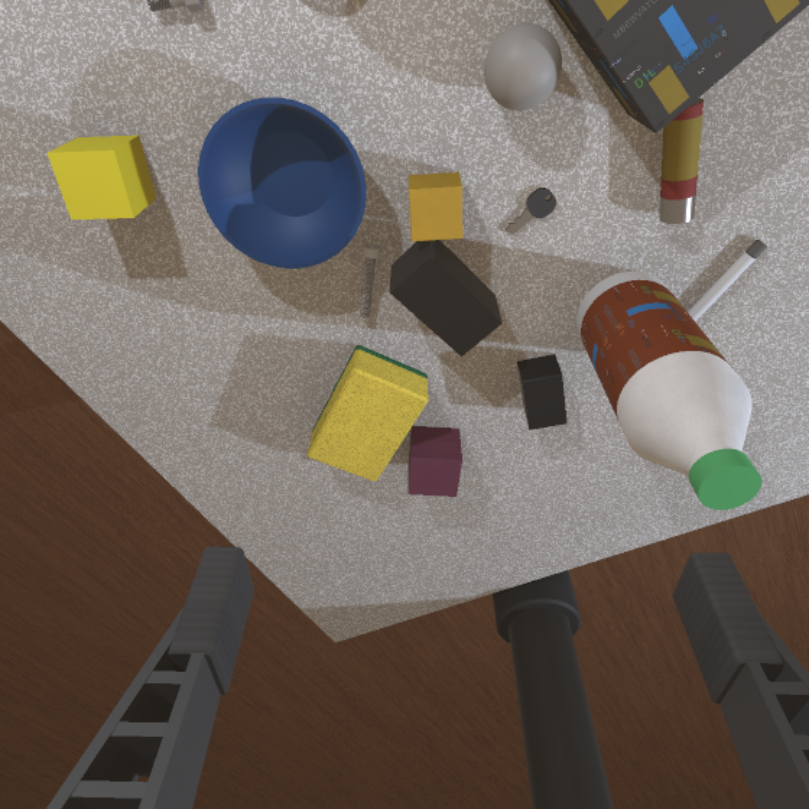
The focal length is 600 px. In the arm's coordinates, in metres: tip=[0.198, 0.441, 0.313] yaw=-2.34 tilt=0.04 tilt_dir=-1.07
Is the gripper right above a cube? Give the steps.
Cube: pixel (435, 207)
Going straight down, the gripper lands at: (432, 195)
Offset right in the image ≈ 0.003 m
Offset up in the image ≈ -0.007 m
Image right, in the arm's axes = (cos(yaw), sin(yaw)) = (cos(-2.34), sin(-2.34)) = (-0.696, -0.718)
Image up, in the arm's axes = (-sin(yaw), cos(yaw)) = (0.718, -0.696)
Move = offset right × image right + offset up × image up = 0.003 × (-0.696, -0.718) + (-0.007) × (0.718, -0.696) = (-0.007, 0.003) m
New position = tip + move = (0.198, 0.441) + (-0.007, 0.003) = (0.191, 0.444) m
Distance to move = √((-0.007)² + 0.003²) = 0.008 m
Lined up (within 0.02 m)? 0.008 < 0.02, so yes
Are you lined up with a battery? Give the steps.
Battery: pixel (681, 165)
Going straight down, the gripper lands at: (432, 195)
Offset right in the image ≈ 0.152 m
Offset up in the image ≈ 0.013 m
Image right, in the arm's axes = (cos(yaw), sin(yaw)) = (cos(-2.34), sin(-2.34)) = (-0.696, -0.718)
Image up, in the arm's axes = (-sin(yaw), cos(yaw)) = (0.718, -0.696)
Move = offset right × image right + offset up × image up = 0.152 × (-0.696, -0.718) + 0.013 × (0.718, -0.696) = (-0.096, -0.118) m
New position = tip + move = (0.198, 0.441) + (-0.096, -0.118) = (0.102, 0.323) m
Distance to move = √((-0.096)² + (-0.118)²) = 0.152 m
Lined up (within 0.02 m)? 0.152 ≥ 0.02, so no
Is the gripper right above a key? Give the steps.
Key: pixel (533, 208)
Going straight down, the gripper lands at: (432, 195)
Offset right in the image ≈ 0.069 m
Offset up in the image ≈ -0.018 m
Image right, in the arm's axes = (cos(yaw), sin(yaw)) = (cos(-2.34), sin(-2.34)) = (-0.696, -0.718)
Image up, in the arm's axes = (-sin(yaw), cos(yaw)) = (0.718, -0.696)
Move = offset right × image right + offset up × image up = 0.069 × (-0.696, -0.718) + (-0.018) × (0.718, -0.696) = (-0.061, -0.037) m
New position = tip + move = (0.198, 0.441) + (-0.061, -0.037) = (0.137, 0.404) m
Distance to move = √((-0.061)² + (-0.037)²) = 0.071 m
Lined up (within 0.02 m)? 0.071 ≥ 0.02, so no
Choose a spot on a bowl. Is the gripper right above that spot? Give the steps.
Bowl: pixel (282, 182)
Going straight down, the gripper lands at: (432, 195)
Offset right in the image ≈ -0.097 m
Offset up in the image ≈ 0.001 m
Image right, in the arm's axes = (cos(yaw), sin(yaw)) = (cos(-2.34), sin(-2.34)) = (-0.696, -0.718)
Image up, in the arm's axes = (-sin(yaw), cos(yaw)) = (0.718, -0.696)
Move = offset right × image right + offset up × image up = -0.097 × (-0.696, -0.718) + 0.001 × (0.718, -0.696) = (0.068, 0.069) m
New position = tip + move = (0.198, 0.441) + (0.068, 0.069) = (0.266, 0.510) m
Distance to move = √(0.068² + 0.069²) = 0.097 m
Lined up (within 0.02 m)? 0.097 ≥ 0.02, so no
